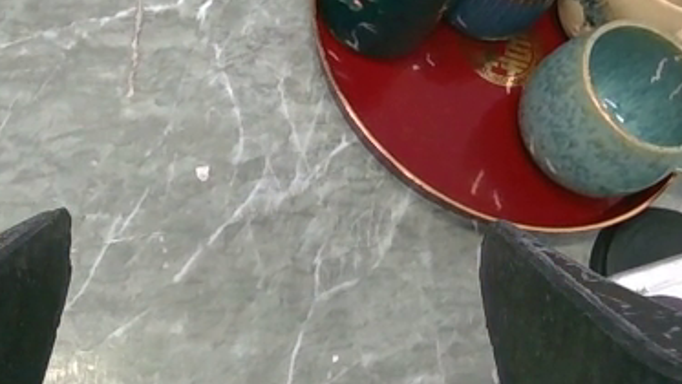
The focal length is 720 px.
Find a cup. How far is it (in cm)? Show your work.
Location: (648, 106)
Edges: (582, 39), (654, 183)
Apparent size = √((654 − 582)² + (183 − 39)²) = 161 px
Actual size ≈ 10.1 cm
Distance from the camera = focal length × actual size ÷ apparent size = 720 × 10.1 ÷ 161 = 45.2 cm
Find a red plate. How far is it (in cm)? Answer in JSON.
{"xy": [434, 110], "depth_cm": 48.9}
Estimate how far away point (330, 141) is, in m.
0.467
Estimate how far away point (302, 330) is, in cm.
41.4
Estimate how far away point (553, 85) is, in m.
0.445
